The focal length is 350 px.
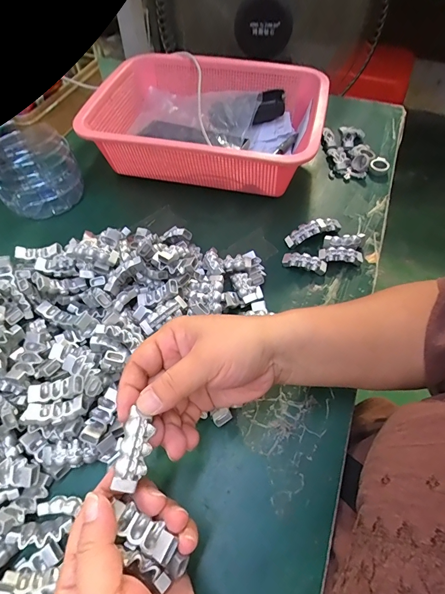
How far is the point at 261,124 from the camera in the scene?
501mm

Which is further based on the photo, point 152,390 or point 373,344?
point 373,344

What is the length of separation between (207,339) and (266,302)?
0.147 metres

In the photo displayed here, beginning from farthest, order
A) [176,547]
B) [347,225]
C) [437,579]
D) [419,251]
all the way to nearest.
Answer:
[419,251]
[347,225]
[176,547]
[437,579]

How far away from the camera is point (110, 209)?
18.27 inches

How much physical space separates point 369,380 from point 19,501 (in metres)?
0.290

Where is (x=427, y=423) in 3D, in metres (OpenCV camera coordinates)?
(0.127, 0.078, 0.214)

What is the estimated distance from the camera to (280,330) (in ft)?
0.814

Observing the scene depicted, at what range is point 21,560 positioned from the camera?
24.5cm

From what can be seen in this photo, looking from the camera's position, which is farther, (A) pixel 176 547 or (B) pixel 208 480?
(B) pixel 208 480

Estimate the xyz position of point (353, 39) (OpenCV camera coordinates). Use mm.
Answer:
(230, -453, 609)

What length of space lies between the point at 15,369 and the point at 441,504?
1.034ft

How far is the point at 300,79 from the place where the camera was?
1.607ft

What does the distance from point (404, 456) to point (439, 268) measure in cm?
134.1

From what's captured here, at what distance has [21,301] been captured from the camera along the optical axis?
34.2 cm

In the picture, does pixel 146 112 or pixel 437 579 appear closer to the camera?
pixel 437 579

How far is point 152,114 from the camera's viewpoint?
0.528 metres

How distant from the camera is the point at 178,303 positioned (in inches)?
13.29

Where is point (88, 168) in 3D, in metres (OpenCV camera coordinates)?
(-0.194, -0.186, 0.502)

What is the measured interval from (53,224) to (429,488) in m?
0.470

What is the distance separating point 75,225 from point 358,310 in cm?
36.4

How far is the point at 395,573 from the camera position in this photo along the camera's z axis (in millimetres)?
173

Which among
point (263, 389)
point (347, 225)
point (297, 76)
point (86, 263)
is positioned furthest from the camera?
point (297, 76)
